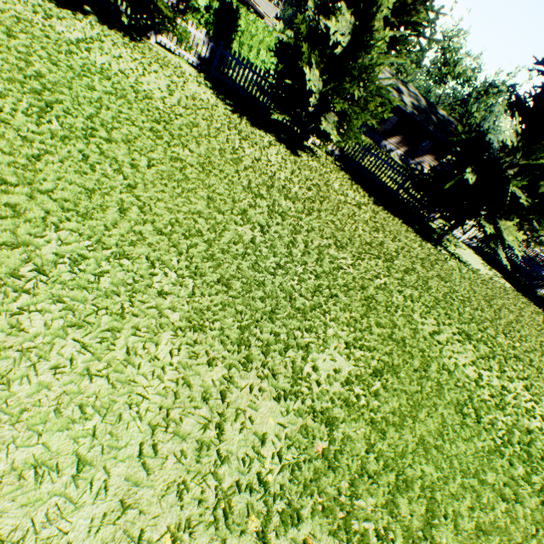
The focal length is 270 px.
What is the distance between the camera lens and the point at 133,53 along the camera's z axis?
8.48m

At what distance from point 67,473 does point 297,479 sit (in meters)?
1.70

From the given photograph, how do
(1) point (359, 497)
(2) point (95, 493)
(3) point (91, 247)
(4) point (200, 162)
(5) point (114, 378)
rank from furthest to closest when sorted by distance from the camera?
(4) point (200, 162) → (3) point (91, 247) → (1) point (359, 497) → (5) point (114, 378) → (2) point (95, 493)

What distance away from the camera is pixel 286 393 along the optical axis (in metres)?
2.83

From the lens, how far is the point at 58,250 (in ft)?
8.64

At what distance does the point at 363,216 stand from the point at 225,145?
4659mm

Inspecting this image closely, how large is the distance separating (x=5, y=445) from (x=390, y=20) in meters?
11.7

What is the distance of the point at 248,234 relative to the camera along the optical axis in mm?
4641

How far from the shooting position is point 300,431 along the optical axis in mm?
2623

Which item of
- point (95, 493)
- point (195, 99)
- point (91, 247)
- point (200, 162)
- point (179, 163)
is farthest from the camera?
point (195, 99)

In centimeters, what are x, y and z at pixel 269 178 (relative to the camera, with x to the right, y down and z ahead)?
(-7, -231, 676)

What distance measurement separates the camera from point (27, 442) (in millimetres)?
1664

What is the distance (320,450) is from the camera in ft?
8.60

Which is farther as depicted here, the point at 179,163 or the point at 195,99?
the point at 195,99

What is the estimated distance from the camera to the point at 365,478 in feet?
8.57

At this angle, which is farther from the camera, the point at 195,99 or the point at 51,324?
the point at 195,99

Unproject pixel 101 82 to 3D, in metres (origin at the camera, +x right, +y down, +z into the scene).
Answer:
(-3.59, -3.98, 5.73)

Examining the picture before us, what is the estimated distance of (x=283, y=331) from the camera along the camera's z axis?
3.39m

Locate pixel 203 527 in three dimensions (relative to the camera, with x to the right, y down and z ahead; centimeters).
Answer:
(-46, 172, 183)

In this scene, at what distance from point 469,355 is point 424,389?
8.22ft

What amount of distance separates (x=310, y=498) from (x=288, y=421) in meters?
0.60

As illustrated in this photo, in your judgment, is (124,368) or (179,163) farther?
(179,163)

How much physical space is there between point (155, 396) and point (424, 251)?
9.70 m
